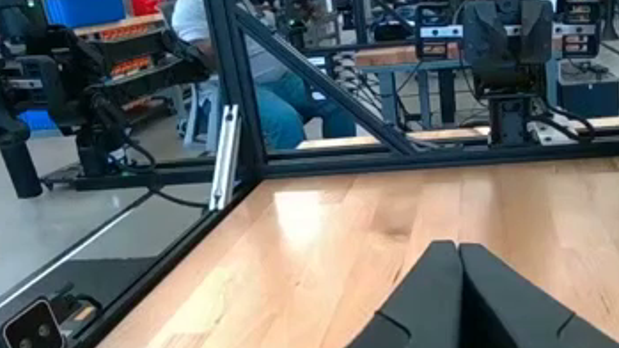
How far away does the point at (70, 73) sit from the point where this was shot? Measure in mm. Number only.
857

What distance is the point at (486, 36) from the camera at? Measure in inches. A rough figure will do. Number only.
21

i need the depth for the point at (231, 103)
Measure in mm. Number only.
817

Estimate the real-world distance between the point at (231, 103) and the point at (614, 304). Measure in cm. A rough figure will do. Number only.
57

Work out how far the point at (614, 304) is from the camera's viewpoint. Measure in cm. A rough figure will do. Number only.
39

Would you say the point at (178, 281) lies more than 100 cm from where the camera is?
No

